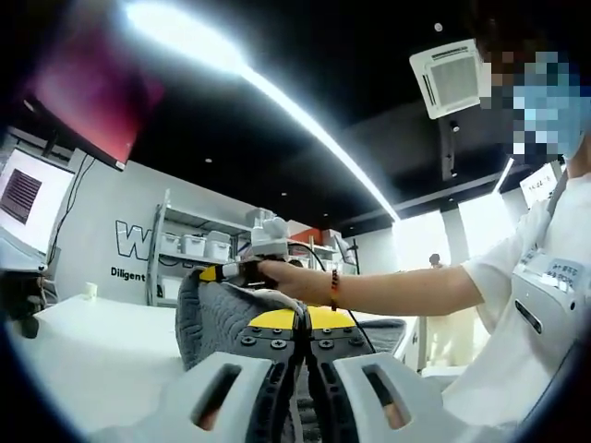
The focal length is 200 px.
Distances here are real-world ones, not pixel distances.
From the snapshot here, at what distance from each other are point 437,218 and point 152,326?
623.3 cm

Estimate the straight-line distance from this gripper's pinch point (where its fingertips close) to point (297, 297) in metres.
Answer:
0.19

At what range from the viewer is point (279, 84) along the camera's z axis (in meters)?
1.80

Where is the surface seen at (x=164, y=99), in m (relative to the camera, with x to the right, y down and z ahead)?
(-1.546, -1.406, 1.517)

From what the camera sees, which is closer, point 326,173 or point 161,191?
point 161,191

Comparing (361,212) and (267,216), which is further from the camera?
(361,212)

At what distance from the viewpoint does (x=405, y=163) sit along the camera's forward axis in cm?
320.7

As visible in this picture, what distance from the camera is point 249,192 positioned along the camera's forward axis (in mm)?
3552

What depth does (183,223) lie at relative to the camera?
101.33 inches

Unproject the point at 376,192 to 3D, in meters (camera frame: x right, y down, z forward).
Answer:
(1.538, -0.571, 3.649)

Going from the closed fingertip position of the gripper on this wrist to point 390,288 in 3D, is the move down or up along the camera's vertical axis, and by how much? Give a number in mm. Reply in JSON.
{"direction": "down", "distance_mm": 48}

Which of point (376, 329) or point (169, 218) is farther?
point (169, 218)

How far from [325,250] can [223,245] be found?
2671 millimetres

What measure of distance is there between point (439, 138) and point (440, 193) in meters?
2.35

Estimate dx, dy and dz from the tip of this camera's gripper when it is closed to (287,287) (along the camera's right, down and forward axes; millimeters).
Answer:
(-16, 58, 181)

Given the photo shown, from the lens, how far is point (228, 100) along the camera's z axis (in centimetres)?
180.6

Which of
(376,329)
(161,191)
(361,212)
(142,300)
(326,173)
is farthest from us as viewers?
(361,212)

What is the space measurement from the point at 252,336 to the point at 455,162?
468.4 centimetres

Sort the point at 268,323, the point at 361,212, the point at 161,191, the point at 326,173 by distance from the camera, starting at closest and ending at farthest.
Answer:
the point at 268,323, the point at 161,191, the point at 326,173, the point at 361,212

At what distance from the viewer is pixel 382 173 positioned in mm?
3482

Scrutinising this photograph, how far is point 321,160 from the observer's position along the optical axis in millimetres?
2998

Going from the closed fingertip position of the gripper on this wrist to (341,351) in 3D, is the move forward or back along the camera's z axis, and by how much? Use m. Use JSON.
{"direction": "back", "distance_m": 0.061}

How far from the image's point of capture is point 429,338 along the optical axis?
1.96 metres

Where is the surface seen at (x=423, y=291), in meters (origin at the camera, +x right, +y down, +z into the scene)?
(0.182, 0.102, 0.230)

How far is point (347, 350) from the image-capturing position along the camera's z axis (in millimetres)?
64

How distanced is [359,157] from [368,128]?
650mm

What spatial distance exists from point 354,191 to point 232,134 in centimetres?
269.5
